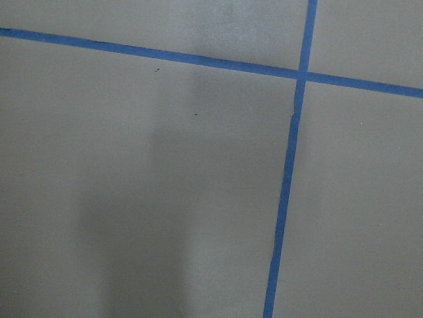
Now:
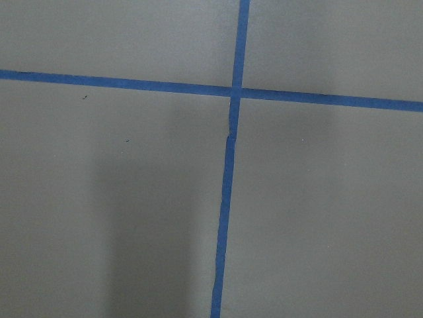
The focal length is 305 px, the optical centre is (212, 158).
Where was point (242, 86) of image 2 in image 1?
[308, 70]
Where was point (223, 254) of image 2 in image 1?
[282, 228]
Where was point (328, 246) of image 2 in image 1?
[381, 224]
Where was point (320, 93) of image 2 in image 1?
[380, 81]
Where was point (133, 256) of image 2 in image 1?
[194, 227]
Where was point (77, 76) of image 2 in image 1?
[151, 49]
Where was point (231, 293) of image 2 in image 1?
[287, 266]
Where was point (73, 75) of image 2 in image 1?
[147, 48]
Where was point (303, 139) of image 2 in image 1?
[363, 123]
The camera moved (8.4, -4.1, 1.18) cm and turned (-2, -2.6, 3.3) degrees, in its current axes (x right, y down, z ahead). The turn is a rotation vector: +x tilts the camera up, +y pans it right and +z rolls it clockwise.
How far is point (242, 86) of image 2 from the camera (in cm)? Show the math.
In image 1: (308, 70)
Lens distortion: small
Corrected for the turn = (308, 70) rotated by (2, 2.6, -3.3) degrees = (319, 51)
Disparity in x = 319 - 242 = 77 px
Pixels from centre = 319 - 212 = 107 px
Depth = (focal length * move right - pixels from centre * move ahead) / disparity = (305 * 8.4 - 107 * 1.18) / 77 = (2562 - 126.26) / 77 = 2435.74 / 77 = 31.6 cm
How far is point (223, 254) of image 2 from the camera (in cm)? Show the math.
In image 1: (282, 228)
Lens distortion: small
Corrected for the turn = (282, 228) rotated by (2, 2.6, -3.3) degrees = (300, 213)
Disparity in x = 300 - 223 = 77 px
Pixels from centre = 300 - 212 = 88 px
Depth = (focal length * move right - pixels from centre * move ahead) / disparity = (305 * 8.4 - 88 * 1.18) / 77 = (2562 - 103.84) / 77 = 2458.16 / 77 = 31.9 cm
